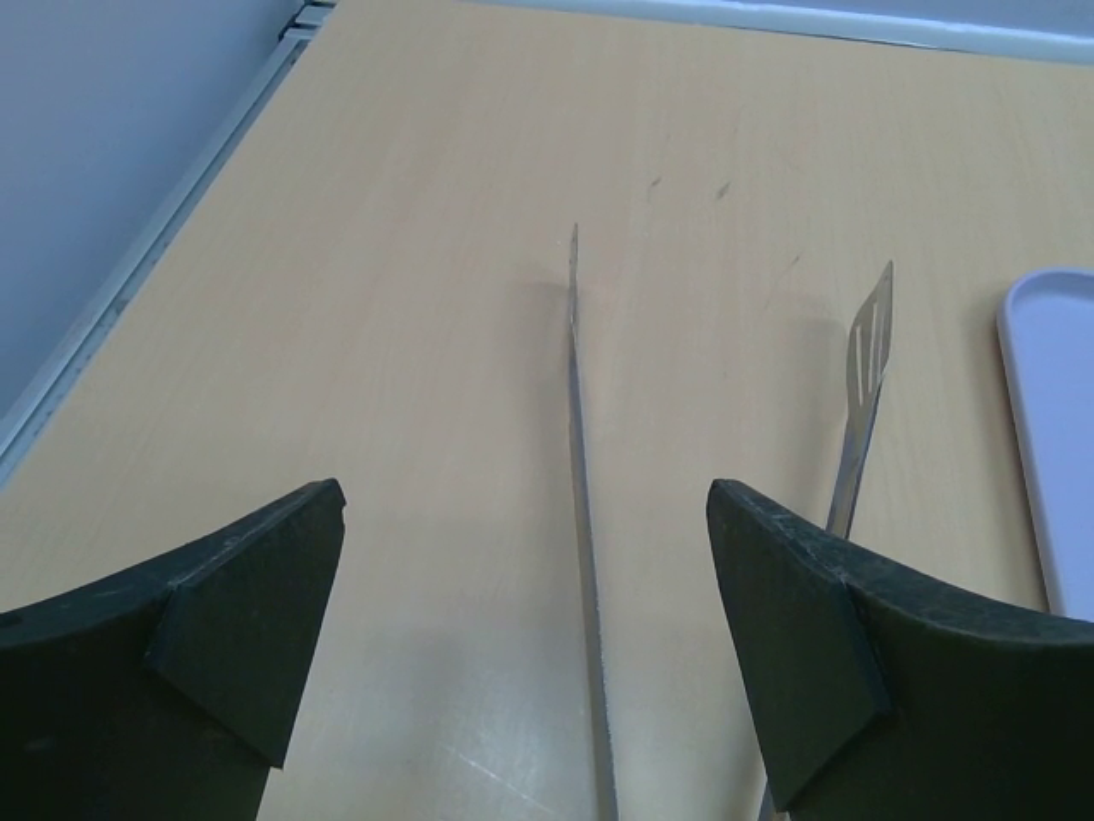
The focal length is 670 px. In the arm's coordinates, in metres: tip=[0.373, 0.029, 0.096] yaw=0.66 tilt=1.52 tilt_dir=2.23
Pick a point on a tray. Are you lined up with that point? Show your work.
Tray: at (1046, 315)
Where the gripper would land if it went straight down: (534, 622)
Offset right in the image ≈ 0.224 m
Offset up in the image ≈ 0.134 m
Image right, in the arm's axes = (cos(yaw), sin(yaw)) = (cos(0.66), sin(0.66)) = (0.790, 0.613)
Image up, in the arm's axes = (-sin(yaw), cos(yaw)) = (-0.613, 0.790)
Move = offset right × image right + offset up × image up = 0.224 × (0.790, 0.613) + 0.134 × (-0.613, 0.790) = (0.095, 0.243) m
Goal = tip + move = (0.373, 0.029) + (0.095, 0.243) = (0.468, 0.272) m
Distance to move = √(0.095² + 0.243²) = 0.261 m
Lined up (within 0.02 m)? 0.261 ≥ 0.02, so no
